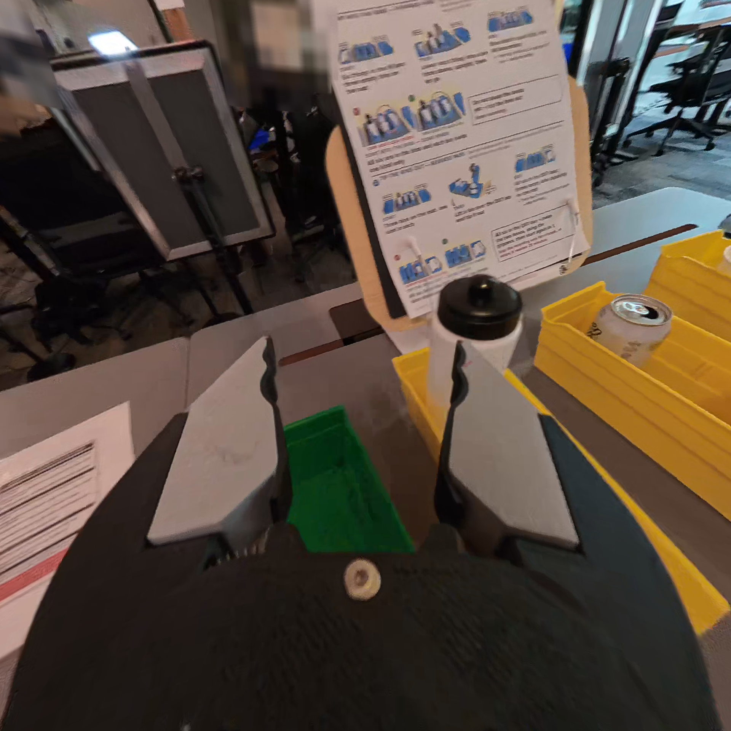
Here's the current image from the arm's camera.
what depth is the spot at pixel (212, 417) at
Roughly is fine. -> 9 cm
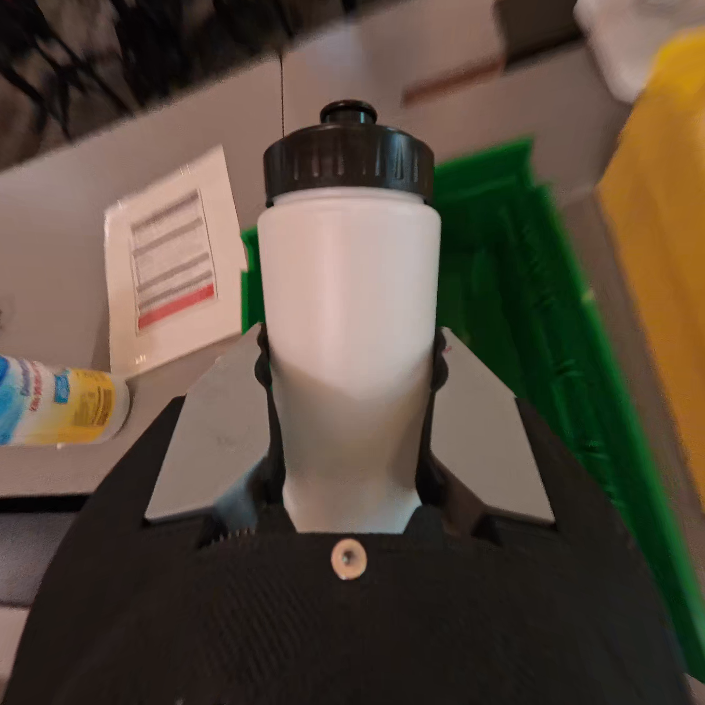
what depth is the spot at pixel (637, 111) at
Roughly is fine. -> 20 cm
